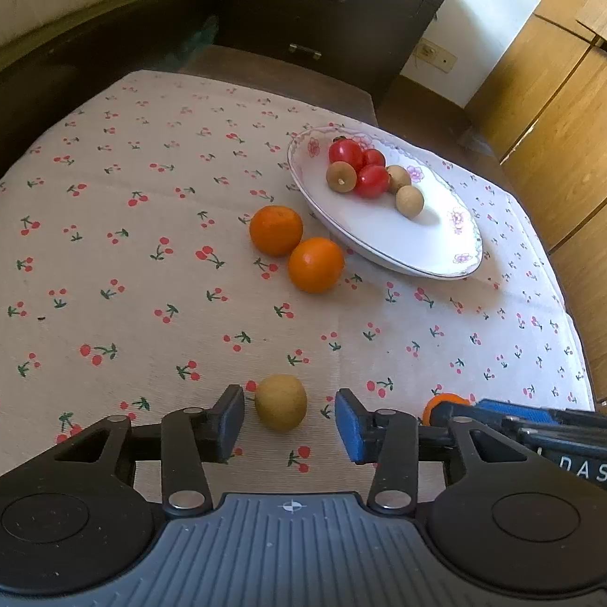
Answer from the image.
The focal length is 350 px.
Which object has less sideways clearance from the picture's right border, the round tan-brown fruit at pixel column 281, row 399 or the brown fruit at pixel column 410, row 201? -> the brown fruit
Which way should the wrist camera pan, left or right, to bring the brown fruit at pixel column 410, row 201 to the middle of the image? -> right
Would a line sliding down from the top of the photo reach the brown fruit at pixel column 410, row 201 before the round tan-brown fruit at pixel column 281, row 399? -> yes
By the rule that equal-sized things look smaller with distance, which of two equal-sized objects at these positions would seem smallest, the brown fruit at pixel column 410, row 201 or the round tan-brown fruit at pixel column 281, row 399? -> the brown fruit
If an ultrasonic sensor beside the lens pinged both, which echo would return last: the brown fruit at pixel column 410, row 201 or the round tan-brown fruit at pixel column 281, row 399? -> the brown fruit
